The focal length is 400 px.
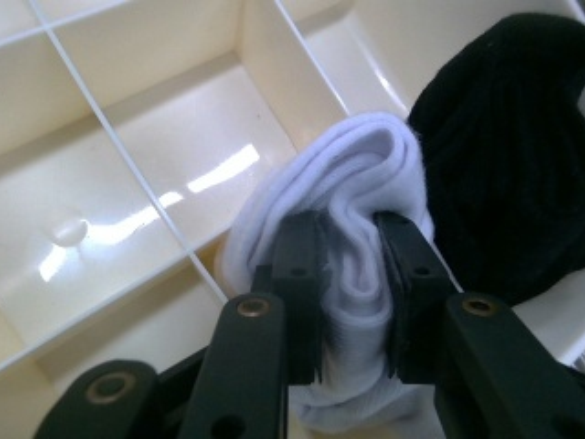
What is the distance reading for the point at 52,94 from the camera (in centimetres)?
11.8

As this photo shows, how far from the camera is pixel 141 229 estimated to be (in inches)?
5.51

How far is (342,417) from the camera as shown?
0.283 ft

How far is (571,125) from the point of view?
9.6 centimetres

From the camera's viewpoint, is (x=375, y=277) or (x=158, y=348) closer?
(x=375, y=277)

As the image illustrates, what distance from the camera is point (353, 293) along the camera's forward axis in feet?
0.25

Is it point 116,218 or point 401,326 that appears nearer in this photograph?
point 401,326

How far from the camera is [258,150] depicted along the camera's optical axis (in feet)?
0.50

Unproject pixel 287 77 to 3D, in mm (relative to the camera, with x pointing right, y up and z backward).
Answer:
(-1, 47, -130)

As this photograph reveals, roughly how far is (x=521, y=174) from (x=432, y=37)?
0.07 metres

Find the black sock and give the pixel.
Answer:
(523, 156)

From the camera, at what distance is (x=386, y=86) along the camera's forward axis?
17.0 centimetres

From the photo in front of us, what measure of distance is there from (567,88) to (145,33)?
0.12m

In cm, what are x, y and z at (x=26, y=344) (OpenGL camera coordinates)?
(-8.4, -4.0, -12.8)

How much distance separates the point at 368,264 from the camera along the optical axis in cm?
8.0

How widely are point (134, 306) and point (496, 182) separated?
0.12m

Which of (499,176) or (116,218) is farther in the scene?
(116,218)
